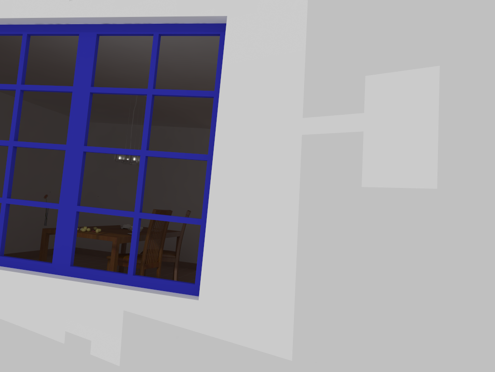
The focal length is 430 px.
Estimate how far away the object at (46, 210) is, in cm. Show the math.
Edge pixels: (46, 194), (46, 225)
True span ≈ 36.4 cm
Span in pixels = 225 − 194 = 31 px
Depth = focal length × true span ÷ span in pixels = 430 × 36.4 ÷ 31 = 504.9 cm
